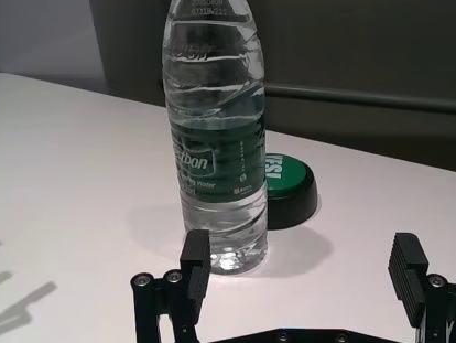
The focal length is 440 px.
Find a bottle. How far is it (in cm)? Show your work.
Position in the image: (212, 53)
Endpoints: (166, 97), (264, 95)
Size in the image = sqrt((264 - 166)**2 + (97 - 95)**2) = 98 px
Actual size ~ 5.9 cm
Depth = focal length * actual size / size in the image = 440 * 5.9 / 98 = 26.5 cm
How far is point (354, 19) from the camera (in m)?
0.86
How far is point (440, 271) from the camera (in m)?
0.33
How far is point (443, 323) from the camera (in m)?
0.13
